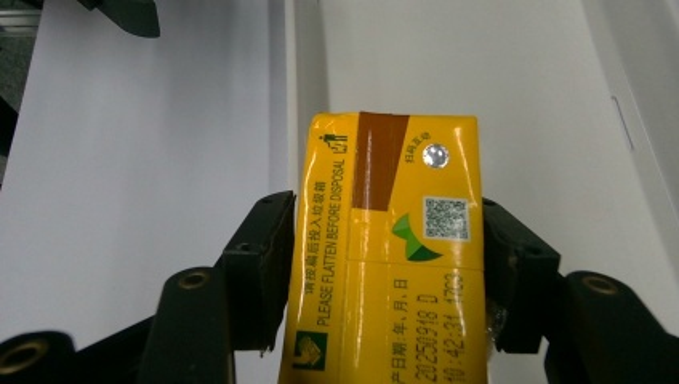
**What distance separates pixel [554, 362] from the camera? Tell me briefly.**
Relative to the camera, pixel [554, 362] sits at a depth of 6.7 centimetres.

**Checking: how far is pixel [413, 183] from my camera right now? Tell me briefly.**
Pixel [413, 183] is at a depth of 8.2 centimetres.

**pixel [404, 111] further than 30 centimetres from cam
Answer yes or no.**
no

**Give the depth of pixel [47, 223] relative to the camera. Tell me briefly.**
Relative to the camera, pixel [47, 223] sits at a depth of 18.6 centimetres.

**What distance is pixel [306, 260] from the camera at? Tell me briefly.**
The range from the camera to pixel [306, 260] is 7.8 centimetres.

